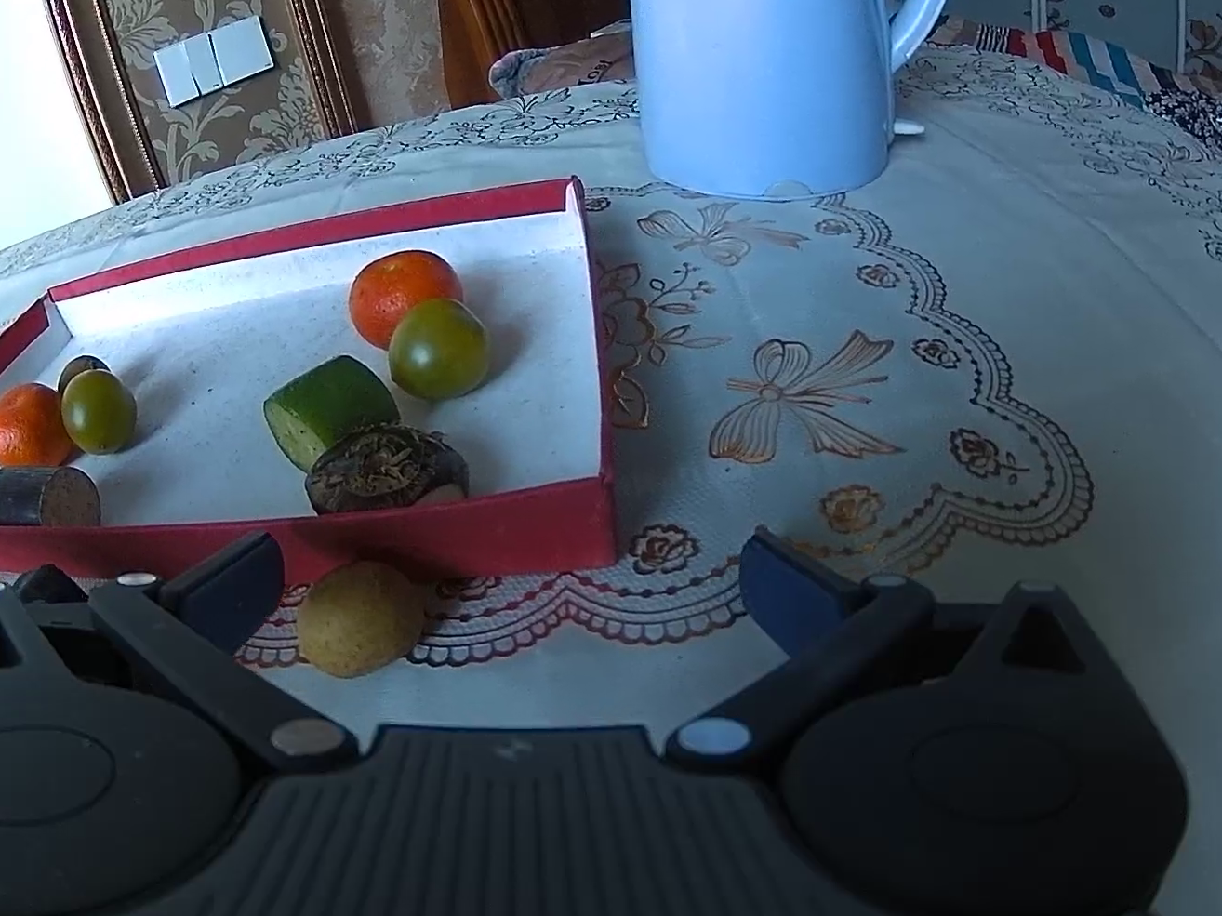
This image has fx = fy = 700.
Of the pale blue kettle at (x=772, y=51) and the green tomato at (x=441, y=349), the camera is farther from the pale blue kettle.
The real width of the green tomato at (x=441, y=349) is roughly 3.3 cm.
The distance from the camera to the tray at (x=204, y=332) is 32.8 cm.
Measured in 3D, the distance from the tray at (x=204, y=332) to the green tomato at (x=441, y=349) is 16.7 cm.
